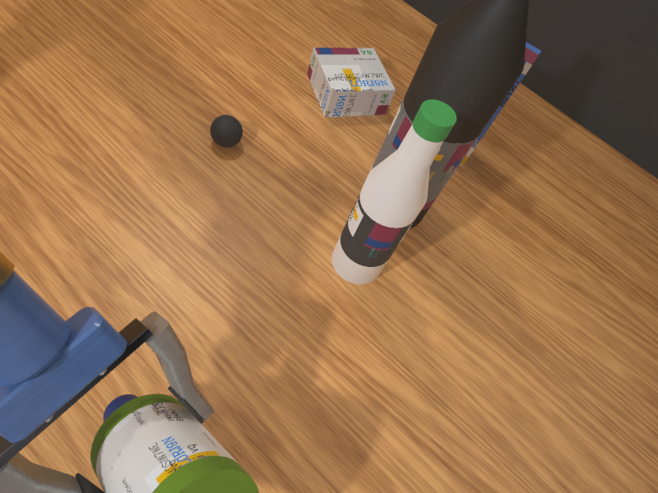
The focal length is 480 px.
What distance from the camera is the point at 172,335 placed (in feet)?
0.968

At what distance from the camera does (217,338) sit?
476 mm

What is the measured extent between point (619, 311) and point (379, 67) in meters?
0.463

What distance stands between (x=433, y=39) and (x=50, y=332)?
377 millimetres

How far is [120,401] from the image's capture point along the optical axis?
364mm

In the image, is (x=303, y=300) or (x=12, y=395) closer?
(x=12, y=395)

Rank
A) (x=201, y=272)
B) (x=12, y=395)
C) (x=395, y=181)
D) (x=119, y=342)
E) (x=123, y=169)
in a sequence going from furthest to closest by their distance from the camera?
(x=123, y=169)
(x=201, y=272)
(x=395, y=181)
(x=119, y=342)
(x=12, y=395)

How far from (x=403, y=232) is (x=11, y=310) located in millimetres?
332

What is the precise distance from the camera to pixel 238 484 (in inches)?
10.82

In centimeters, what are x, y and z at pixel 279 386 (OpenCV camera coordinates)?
(-4.8, 13.6, 46.5)

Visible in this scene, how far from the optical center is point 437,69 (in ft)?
1.411

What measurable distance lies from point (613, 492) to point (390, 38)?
0.722 meters

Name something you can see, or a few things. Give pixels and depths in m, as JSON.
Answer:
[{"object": "bottle", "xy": [391, 197], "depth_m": 0.426}, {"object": "box", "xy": [349, 81], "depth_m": 0.663}, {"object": "ball", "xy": [226, 131], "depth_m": 0.579}]

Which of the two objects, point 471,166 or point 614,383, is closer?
point 614,383

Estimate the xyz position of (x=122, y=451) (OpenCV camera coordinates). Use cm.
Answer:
(-12.5, 12.4, 29.1)

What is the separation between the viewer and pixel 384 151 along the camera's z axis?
0.540 metres

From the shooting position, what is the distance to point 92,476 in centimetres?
39.0

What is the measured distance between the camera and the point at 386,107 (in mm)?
703
